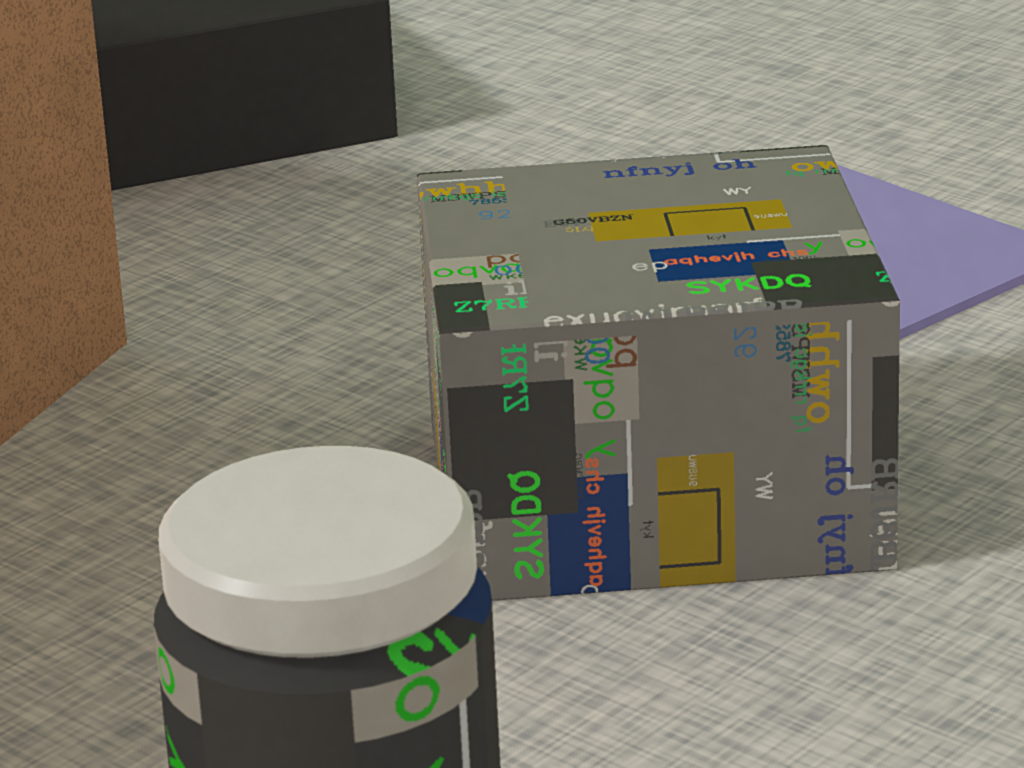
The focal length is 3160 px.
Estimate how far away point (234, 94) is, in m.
1.029
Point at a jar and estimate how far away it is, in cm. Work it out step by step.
Location: (325, 617)
Edge pixels: (156, 607), (491, 607)
Size in pixels = 491 - 156 = 335 px
Real size ≈ 6.4 cm
Distance from the camera = focal length × real size / size in pixels = 3160 × 6.4 / 335 = 60.4 cm
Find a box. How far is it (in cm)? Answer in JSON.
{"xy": [662, 370], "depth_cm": 75.1}
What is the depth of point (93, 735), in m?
0.727
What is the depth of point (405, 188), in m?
1.017
